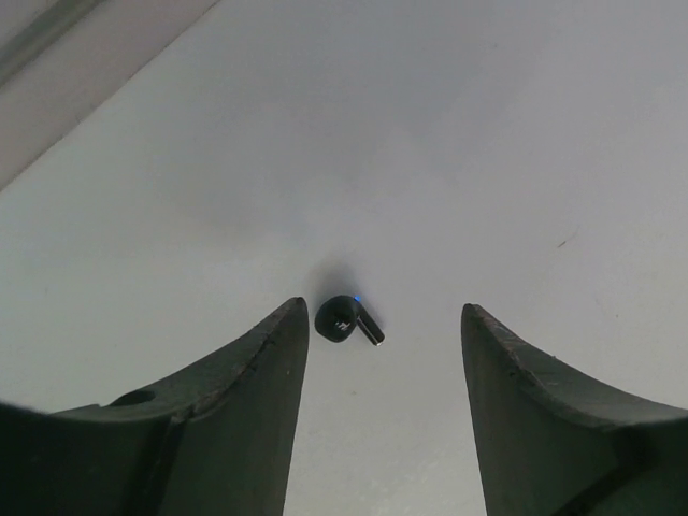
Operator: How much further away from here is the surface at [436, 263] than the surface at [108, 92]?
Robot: 4.5cm
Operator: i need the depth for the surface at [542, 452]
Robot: 6.8cm
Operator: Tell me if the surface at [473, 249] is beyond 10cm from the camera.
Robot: Yes
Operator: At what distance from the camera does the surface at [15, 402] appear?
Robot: 15.6cm
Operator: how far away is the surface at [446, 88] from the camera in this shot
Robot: 17.7cm
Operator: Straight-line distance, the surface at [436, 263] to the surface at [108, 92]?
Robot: 13.1cm
